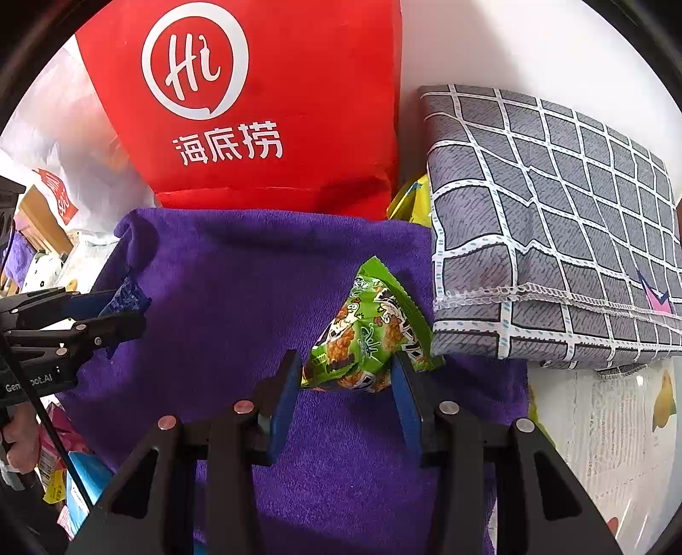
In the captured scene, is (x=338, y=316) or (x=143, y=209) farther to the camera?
(x=143, y=209)

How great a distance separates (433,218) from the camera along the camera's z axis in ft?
0.479

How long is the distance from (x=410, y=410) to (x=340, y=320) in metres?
0.055

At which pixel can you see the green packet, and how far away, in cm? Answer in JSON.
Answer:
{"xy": [367, 333], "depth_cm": 10.8}

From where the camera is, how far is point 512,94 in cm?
15.2

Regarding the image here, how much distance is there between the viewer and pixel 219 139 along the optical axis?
13.8cm

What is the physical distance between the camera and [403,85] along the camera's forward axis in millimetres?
185

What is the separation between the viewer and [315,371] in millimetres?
115

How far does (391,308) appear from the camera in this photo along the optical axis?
0.395 feet

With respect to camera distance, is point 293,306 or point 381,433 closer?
point 381,433

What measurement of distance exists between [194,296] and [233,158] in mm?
110

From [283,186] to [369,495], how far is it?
0.200m

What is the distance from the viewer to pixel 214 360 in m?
0.157

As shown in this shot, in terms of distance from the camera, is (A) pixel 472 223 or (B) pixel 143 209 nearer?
(A) pixel 472 223

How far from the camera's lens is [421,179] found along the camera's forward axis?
0.547 feet

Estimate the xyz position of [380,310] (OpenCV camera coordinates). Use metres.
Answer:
(0.015, 0.009, 0.117)

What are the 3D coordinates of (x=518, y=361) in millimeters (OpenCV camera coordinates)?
(89, 36, 111)

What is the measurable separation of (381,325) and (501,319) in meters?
0.053
